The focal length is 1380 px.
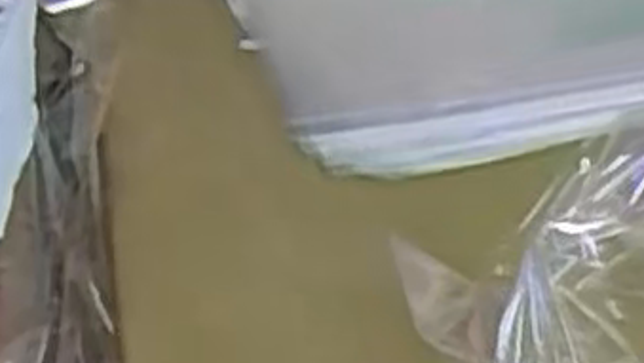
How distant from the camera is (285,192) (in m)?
0.562

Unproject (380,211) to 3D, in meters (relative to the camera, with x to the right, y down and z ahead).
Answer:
(0.024, 0.012, 0.558)

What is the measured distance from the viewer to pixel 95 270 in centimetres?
56.1

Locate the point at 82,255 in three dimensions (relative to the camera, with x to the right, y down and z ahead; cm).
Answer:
(-10.0, 3.1, 56.7)

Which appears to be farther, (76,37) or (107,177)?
(76,37)

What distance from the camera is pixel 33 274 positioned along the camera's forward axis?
1.887ft

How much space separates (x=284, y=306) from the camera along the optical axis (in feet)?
1.685

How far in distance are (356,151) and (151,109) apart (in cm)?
9.0

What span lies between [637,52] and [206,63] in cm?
19.1

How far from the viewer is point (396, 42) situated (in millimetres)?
659

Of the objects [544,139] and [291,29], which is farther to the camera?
[291,29]

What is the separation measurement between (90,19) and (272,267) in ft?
0.569

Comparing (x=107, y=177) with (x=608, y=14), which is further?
(x=608, y=14)

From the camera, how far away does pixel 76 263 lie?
566 millimetres

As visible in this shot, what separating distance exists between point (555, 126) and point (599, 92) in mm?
29

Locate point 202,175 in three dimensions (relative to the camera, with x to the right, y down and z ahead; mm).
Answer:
(-49, -2, 567)

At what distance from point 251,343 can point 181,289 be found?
38 mm

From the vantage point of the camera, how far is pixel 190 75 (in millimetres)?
609

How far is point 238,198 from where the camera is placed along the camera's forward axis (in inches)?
21.94

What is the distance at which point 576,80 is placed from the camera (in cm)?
61.0

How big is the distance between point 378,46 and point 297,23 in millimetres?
44
